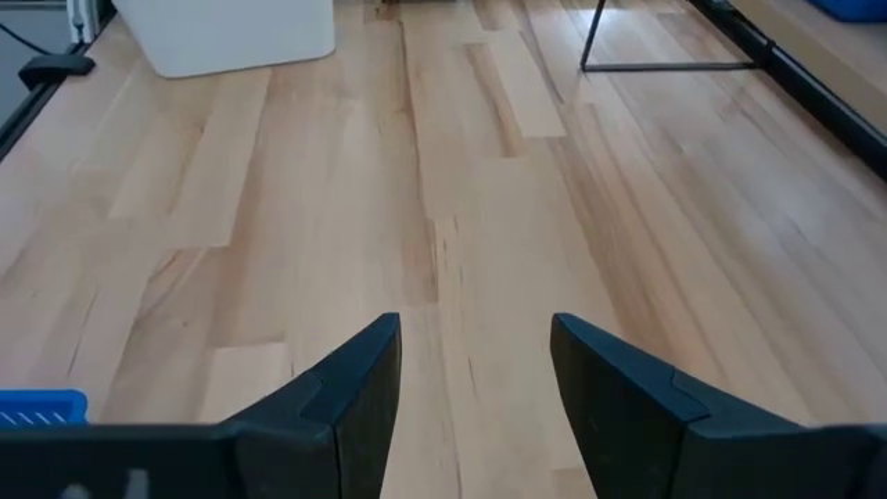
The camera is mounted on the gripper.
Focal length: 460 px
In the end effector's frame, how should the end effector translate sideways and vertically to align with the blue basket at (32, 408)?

17.8 cm to the left, 6.8 cm down

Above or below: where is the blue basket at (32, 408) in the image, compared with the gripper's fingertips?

below

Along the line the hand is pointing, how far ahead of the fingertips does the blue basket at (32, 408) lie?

5.4 cm

